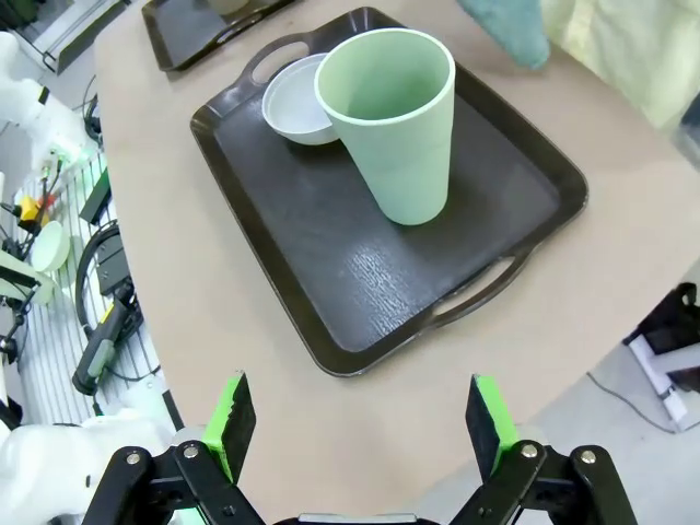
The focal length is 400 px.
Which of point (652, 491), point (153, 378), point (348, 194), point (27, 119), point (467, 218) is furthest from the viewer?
point (652, 491)

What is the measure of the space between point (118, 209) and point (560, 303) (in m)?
0.545

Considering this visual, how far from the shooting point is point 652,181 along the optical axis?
31.1cm

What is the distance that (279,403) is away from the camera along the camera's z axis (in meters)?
0.342

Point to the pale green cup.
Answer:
(391, 115)

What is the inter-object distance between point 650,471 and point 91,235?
1685 mm

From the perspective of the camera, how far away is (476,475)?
1027 mm

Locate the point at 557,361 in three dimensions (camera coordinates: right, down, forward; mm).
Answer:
(171, 74, 291)

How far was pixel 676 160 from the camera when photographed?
1.011 ft

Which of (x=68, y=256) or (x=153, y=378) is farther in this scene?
(x=68, y=256)

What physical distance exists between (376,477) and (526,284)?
0.679 feet

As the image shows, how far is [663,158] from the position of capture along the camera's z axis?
1.028ft

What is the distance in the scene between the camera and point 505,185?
0.345m

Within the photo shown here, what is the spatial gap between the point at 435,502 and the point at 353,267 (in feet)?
3.266

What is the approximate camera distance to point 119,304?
0.556 m

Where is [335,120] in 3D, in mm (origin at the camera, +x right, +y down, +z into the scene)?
(-9, -89, 220)

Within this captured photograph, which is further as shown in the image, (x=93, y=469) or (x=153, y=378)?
(x=153, y=378)

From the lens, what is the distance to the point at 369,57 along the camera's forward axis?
0.245 metres
